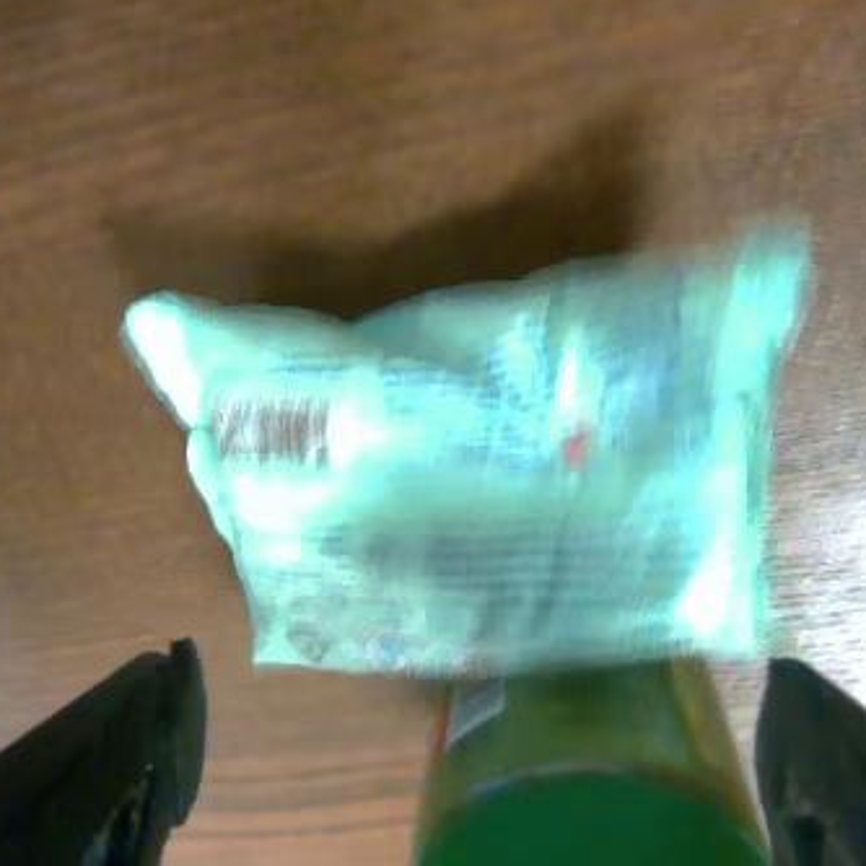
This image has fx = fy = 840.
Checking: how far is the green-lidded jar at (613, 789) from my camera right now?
Around 4.9 in.

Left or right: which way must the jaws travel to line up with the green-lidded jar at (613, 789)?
Right.

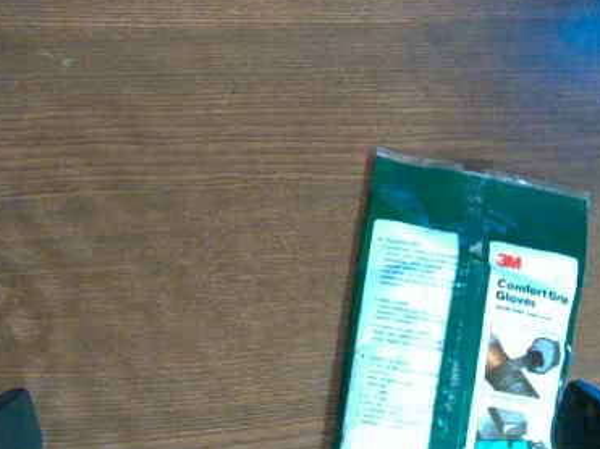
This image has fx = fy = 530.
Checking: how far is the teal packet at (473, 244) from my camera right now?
Around 12.4 in.

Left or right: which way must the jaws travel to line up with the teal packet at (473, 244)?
Right.

